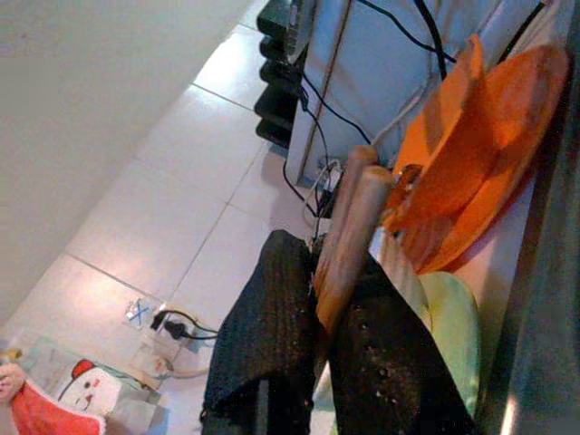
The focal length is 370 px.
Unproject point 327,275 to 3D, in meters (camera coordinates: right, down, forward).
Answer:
(0.007, 0.011, 0.067)

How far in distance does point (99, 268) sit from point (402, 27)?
2.527 ft

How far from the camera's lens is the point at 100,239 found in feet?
2.767

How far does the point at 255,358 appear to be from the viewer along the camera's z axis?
0.057 metres

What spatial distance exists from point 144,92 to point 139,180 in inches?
9.75

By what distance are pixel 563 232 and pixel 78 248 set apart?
0.901m

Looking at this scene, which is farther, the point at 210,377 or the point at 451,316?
the point at 451,316

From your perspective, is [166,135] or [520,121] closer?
[520,121]

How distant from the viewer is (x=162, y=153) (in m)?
0.933

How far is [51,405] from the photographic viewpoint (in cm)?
63.8

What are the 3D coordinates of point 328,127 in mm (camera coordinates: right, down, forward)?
(79, -171, 683)

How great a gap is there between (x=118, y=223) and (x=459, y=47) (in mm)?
780

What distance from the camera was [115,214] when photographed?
0.868 meters

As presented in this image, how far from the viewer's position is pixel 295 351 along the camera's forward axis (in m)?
0.058

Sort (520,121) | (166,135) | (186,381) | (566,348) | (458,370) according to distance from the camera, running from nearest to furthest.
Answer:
(566,348) < (458,370) < (520,121) < (186,381) < (166,135)

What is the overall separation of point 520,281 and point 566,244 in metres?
0.031

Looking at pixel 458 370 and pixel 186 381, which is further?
pixel 186 381

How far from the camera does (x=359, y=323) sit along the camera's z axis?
6.3 centimetres

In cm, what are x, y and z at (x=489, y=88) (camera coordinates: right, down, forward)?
(18.6, -11.9, 32.5)

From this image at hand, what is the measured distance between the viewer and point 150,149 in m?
0.934

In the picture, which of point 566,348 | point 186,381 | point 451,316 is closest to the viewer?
point 566,348

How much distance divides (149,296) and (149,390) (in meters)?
0.191

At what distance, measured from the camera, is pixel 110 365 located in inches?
28.37
